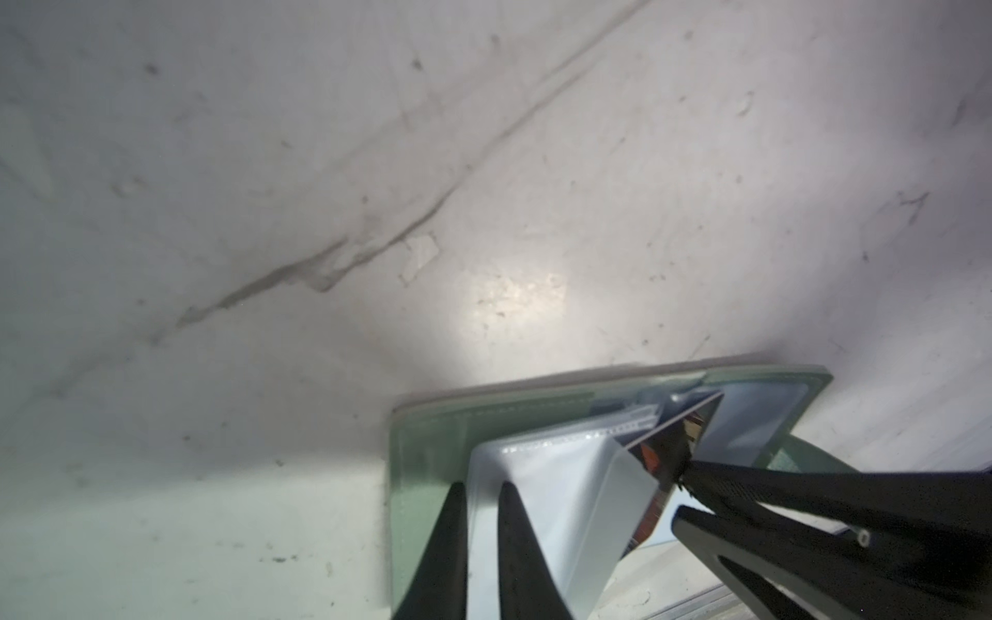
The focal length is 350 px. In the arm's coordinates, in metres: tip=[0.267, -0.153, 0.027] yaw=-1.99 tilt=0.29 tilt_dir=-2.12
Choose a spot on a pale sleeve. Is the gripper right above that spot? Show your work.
Pale sleeve: pixel (542, 483)
Going straight down, the gripper lands at: (482, 473)
Offset right in the image ≈ 0.020 m
Offset up in the image ≈ -0.013 m
Image right, in the arm's axes = (cos(yaw), sin(yaw)) = (cos(-1.99), sin(-1.99)) = (-0.407, -0.913)
Image up, in the arm's axes = (-sin(yaw), cos(yaw)) = (0.913, -0.407)
Move = offset right × image right + offset up × image up = 0.020 × (-0.407, -0.913) + (-0.013) × (0.913, -0.407) = (-0.020, -0.013) m
New position = tip + move = (0.267, -0.153) + (-0.020, -0.013) = (0.247, -0.166) m
Length of the move = √((-0.020)² + (-0.013)²) = 0.024 m
Lined up (within 0.02 m)? 0.024 ≥ 0.02, so no
